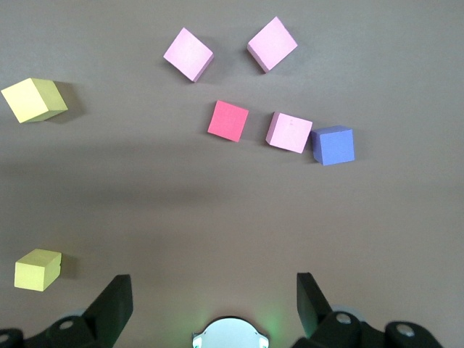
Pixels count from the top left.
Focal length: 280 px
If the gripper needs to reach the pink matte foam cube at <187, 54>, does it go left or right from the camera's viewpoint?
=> left
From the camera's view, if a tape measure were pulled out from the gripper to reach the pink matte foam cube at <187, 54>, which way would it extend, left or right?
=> left
